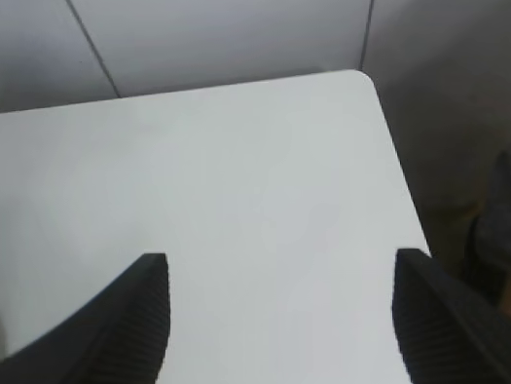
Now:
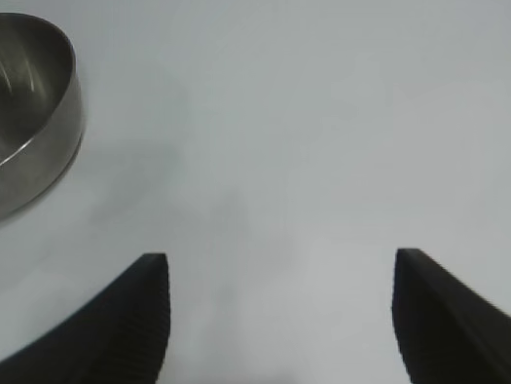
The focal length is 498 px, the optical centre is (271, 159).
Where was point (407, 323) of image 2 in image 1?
on the gripper
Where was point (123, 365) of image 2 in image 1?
on the gripper
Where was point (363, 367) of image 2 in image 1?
out of view
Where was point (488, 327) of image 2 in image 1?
on the gripper
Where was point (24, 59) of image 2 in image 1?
out of view
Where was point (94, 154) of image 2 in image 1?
out of view
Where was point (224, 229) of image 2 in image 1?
out of view
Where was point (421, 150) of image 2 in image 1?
[296, 328]
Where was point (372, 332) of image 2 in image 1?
out of view
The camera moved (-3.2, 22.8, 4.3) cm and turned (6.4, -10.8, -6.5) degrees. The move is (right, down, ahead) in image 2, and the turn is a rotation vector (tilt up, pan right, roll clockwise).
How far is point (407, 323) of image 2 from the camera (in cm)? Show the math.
Match in image 1: it moves with the camera, so can't triangulate
Estimated depth ≈ 11.1 cm
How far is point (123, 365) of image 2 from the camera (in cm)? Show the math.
Match in image 1: it moves with the camera, so can't triangulate
Estimated depth ≈ 9.0 cm
